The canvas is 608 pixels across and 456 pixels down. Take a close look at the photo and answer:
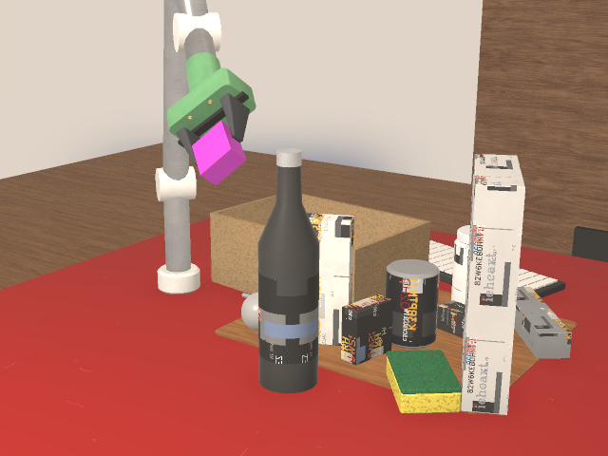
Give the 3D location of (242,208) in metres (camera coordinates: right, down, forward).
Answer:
(-0.104, -0.033, 1.512)

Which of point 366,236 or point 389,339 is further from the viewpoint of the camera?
point 366,236

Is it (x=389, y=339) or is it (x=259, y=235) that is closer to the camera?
(x=389, y=339)

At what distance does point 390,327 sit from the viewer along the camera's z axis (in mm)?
1219

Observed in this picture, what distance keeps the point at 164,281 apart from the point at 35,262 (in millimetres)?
3201

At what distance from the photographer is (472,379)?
105.2 cm

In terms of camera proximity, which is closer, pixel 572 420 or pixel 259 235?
pixel 572 420

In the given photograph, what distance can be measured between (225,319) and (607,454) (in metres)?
0.591

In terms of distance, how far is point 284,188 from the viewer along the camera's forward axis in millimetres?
1060

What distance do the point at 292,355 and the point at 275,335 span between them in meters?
0.033

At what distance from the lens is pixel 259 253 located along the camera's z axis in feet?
3.554

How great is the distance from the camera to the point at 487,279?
101.5cm

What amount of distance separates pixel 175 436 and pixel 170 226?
48.2cm

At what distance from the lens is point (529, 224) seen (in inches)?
162.86

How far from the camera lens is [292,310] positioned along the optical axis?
3.540ft

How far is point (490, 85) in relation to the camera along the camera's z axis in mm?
4085

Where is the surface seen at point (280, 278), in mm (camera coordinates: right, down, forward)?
(-28, 61, 1068)
